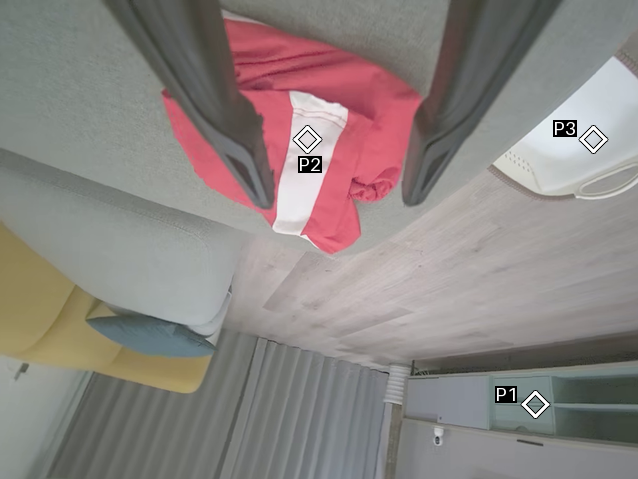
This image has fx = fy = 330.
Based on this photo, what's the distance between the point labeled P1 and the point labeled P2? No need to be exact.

The distance separating the point labeled P1 and the point labeled P2 is roughly 2.1 m.

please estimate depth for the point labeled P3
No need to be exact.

The point labeled P3 sits 0.5 m from the camera.

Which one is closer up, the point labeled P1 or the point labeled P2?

Checking the point labeled P1 against the point labeled P2, the one with less depth is the point labeled P2.

